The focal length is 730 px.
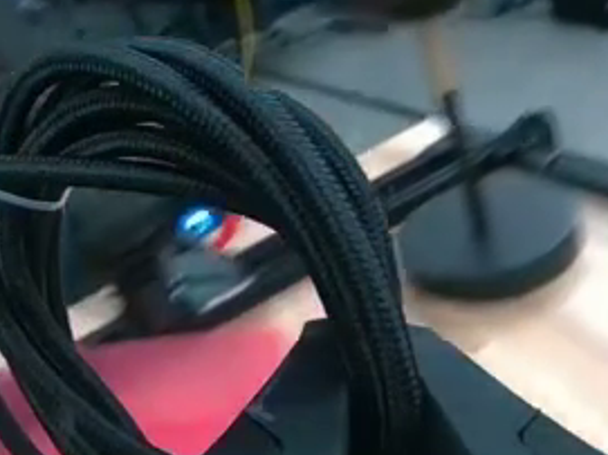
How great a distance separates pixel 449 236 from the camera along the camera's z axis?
61.0 cm

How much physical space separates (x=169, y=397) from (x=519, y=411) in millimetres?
500

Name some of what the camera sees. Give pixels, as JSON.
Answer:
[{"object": "black coiled cable", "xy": [171, 175]}]

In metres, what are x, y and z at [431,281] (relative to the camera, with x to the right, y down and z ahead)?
(0.101, 0.043, 0.579)

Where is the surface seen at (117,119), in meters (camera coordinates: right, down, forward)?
(-0.029, -0.016, 0.113)

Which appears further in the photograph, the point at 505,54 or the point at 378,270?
the point at 505,54

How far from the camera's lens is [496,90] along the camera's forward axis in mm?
3445

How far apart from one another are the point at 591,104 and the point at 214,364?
9.102 ft

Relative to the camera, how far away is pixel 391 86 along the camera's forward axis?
3.99 metres

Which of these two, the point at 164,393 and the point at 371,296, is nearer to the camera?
the point at 371,296

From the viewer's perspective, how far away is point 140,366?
566mm

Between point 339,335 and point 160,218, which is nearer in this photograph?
point 339,335

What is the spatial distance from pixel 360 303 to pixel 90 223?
0.53 meters

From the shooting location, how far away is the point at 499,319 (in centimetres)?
53.7

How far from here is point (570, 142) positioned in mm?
2703

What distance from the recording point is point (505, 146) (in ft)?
2.39

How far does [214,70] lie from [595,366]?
16.98 inches

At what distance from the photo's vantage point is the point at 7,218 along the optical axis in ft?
0.41
